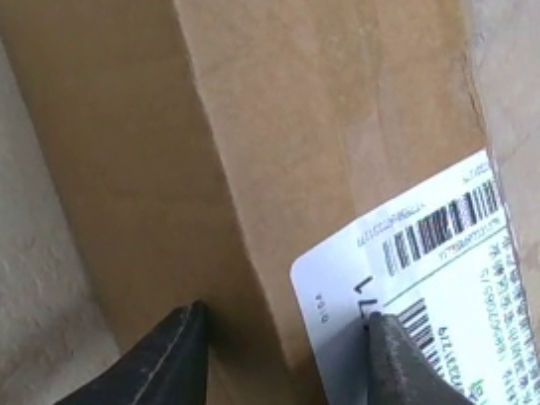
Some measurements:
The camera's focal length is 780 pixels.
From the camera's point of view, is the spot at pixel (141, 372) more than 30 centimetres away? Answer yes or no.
No
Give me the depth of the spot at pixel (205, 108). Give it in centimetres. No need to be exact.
Approximately 12 centimetres
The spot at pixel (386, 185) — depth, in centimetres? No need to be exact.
Approximately 15 centimetres
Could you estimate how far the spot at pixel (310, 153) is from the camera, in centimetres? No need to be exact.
Approximately 13 centimetres
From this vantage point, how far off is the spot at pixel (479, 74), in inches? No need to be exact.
Approximately 11 inches
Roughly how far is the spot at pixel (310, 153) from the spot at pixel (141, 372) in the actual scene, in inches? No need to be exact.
Approximately 2 inches
